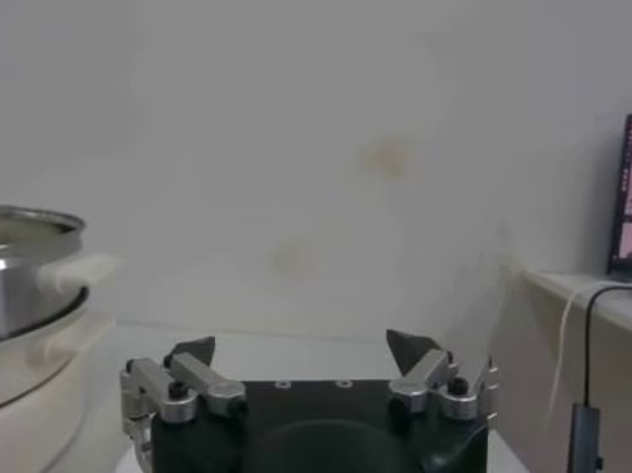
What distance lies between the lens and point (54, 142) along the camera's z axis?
67.3 cm

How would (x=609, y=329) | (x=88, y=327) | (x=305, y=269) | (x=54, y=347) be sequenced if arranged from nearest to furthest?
(x=54, y=347), (x=88, y=327), (x=609, y=329), (x=305, y=269)

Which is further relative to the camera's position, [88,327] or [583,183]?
[583,183]

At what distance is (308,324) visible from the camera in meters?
0.74

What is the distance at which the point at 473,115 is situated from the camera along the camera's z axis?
702 mm

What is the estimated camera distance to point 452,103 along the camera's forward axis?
69.6 centimetres

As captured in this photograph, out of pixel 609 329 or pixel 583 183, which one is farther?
pixel 583 183

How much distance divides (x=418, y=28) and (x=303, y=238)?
37.6cm

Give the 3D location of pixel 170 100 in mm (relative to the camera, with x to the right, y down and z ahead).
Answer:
(-237, -220, 676)

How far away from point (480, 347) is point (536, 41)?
1.675 ft

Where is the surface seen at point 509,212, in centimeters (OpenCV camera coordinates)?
(32.0, -3.9, 73.1)

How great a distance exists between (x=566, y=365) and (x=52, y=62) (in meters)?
0.89

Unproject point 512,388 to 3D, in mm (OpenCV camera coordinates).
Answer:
(355, 277, 787)

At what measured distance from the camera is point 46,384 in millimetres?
355

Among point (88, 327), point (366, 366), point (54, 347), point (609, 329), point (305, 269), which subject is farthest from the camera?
point (305, 269)

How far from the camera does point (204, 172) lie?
27.21 inches

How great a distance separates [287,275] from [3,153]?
1.706 feet

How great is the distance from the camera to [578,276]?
0.69 metres

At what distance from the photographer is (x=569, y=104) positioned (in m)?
0.71

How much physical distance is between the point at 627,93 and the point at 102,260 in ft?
2.66

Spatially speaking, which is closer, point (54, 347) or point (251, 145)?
point (54, 347)

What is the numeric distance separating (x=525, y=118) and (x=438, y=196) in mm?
183

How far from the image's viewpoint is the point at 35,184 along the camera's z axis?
679mm
